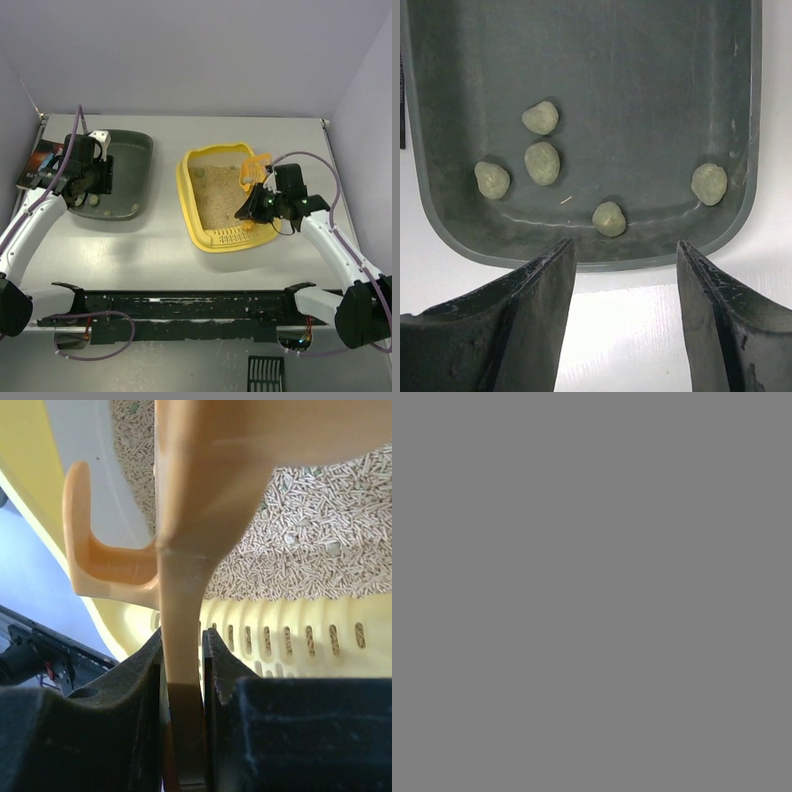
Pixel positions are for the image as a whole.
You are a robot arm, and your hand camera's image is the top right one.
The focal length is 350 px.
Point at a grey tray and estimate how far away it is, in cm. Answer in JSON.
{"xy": [650, 61], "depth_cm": 30.9}
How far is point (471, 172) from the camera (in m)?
0.308
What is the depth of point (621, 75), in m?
0.310
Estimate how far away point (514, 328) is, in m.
0.066
